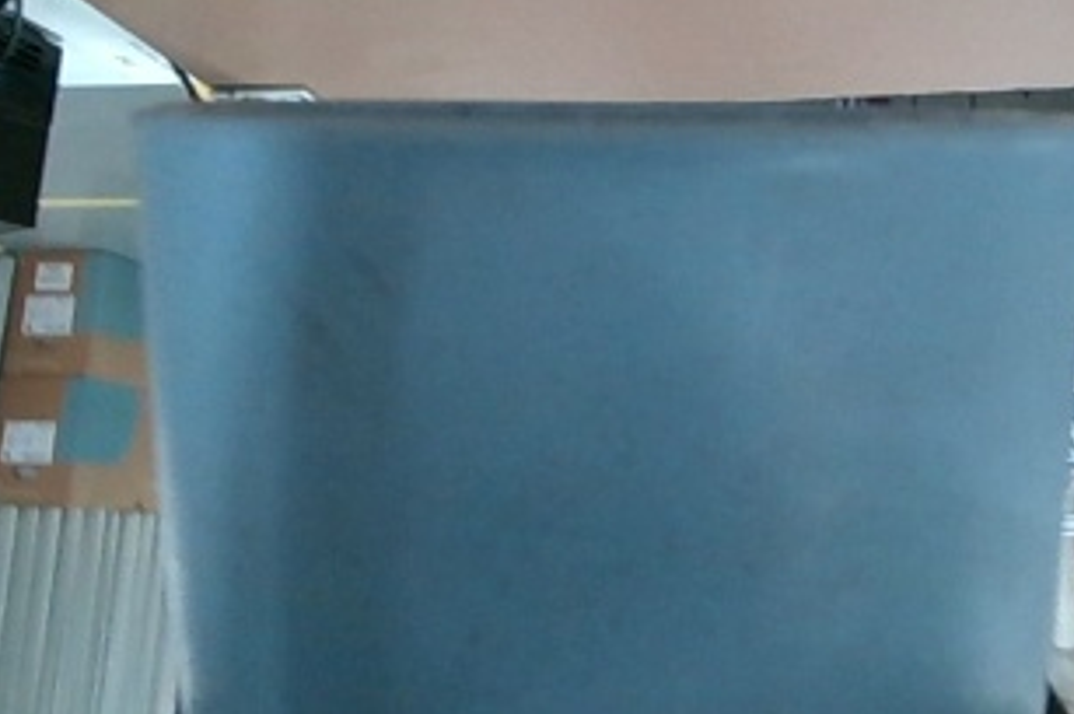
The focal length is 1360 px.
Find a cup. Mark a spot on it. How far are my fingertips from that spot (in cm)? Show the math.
Where the fingertips would meet: at (646, 713), depth: about 16.4 cm
Cup: at (620, 502), depth: about 8.9 cm
Forward = object depth - fingertip depth = 8.9 - 16.4 = -7.5 cm
Right of the fingertips: about 0.3 cm
Down from the fingertips: about -4.3 cm
Total distance = sqrt(forward^2 + right^2 + down^2) = sqrt((-7.5)^2 + 0.3^2 + (-4.3)^2) = 8.7 cm
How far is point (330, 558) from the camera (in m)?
0.09
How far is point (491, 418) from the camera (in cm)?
8.7
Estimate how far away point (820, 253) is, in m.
0.09
